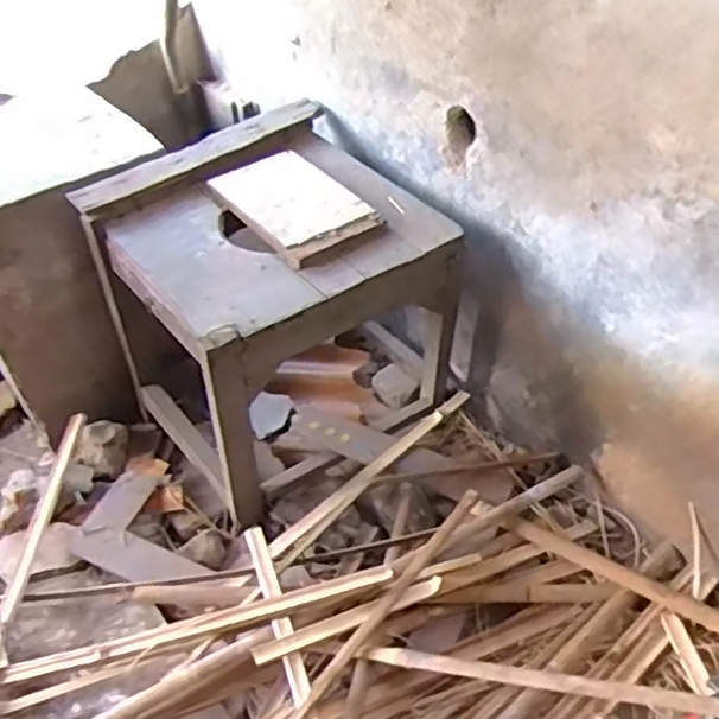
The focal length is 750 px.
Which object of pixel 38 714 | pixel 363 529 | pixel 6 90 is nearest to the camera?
pixel 38 714

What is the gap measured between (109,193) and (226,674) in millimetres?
714

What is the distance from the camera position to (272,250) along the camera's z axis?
1064 millimetres

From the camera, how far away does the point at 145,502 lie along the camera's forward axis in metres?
1.201

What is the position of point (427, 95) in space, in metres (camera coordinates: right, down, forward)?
(0.099, -0.381, 1.087)

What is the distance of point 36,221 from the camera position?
1.083m

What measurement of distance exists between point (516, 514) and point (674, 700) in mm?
352

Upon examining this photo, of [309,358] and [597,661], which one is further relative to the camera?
[309,358]

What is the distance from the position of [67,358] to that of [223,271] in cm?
37.9

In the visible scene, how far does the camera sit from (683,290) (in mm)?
899

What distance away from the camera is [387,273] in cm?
102.1

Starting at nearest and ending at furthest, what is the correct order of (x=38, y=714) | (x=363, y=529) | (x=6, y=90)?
(x=38, y=714)
(x=363, y=529)
(x=6, y=90)

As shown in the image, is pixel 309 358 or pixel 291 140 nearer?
pixel 291 140

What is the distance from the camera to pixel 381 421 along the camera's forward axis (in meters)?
1.325

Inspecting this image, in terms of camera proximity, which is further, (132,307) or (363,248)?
(132,307)

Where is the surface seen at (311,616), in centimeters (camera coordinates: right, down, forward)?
(-6.5, 34.8, 102.0)

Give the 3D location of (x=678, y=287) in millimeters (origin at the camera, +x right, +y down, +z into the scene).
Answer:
(383, -86, 905)

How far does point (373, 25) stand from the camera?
111.4 cm

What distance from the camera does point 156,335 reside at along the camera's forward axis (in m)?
1.316

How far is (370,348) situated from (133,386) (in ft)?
1.537

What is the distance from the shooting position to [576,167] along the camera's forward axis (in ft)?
3.085

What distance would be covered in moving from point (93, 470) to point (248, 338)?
0.530 metres

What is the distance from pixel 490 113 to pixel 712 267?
35.0cm
